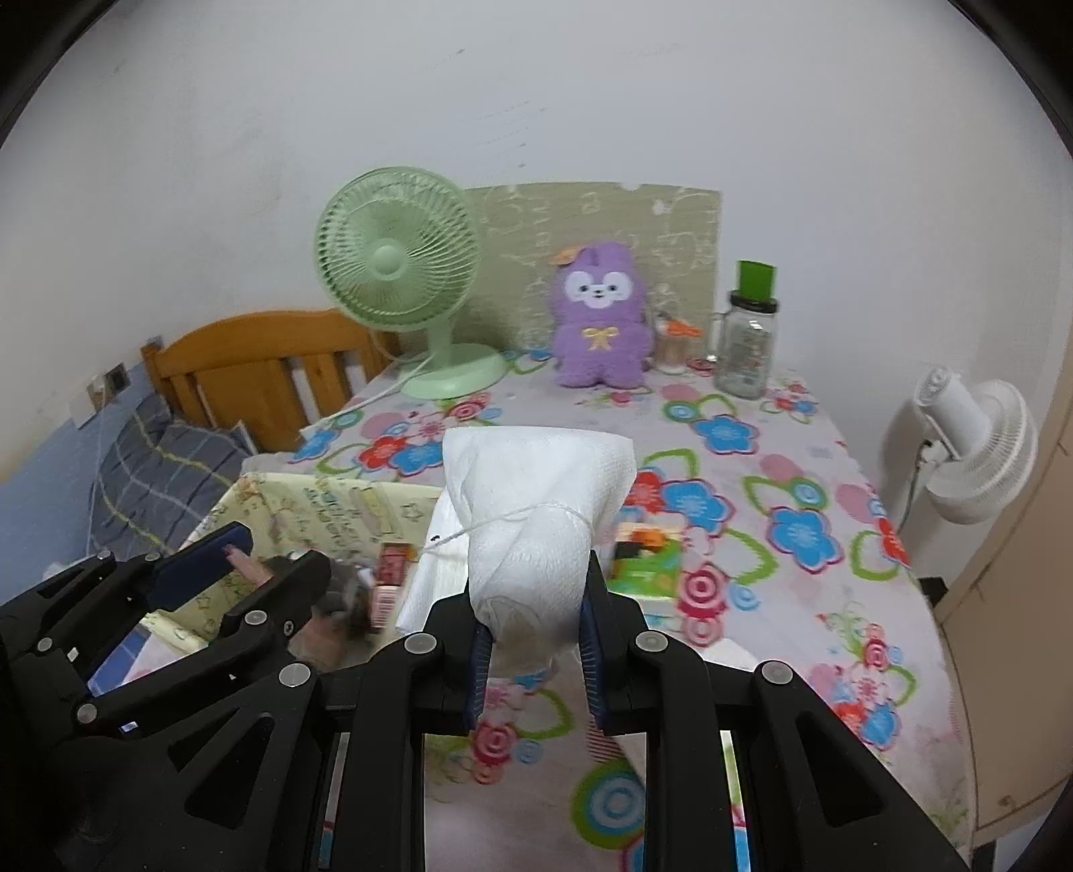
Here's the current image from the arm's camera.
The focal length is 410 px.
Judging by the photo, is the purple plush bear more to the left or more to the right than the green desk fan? right
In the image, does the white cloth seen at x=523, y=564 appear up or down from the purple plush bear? down
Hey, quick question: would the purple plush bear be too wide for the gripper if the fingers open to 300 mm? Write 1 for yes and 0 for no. 0
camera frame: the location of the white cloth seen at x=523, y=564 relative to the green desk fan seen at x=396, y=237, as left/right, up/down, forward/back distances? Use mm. right 153, then down 276, then back 310
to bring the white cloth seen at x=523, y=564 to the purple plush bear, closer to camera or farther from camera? farther
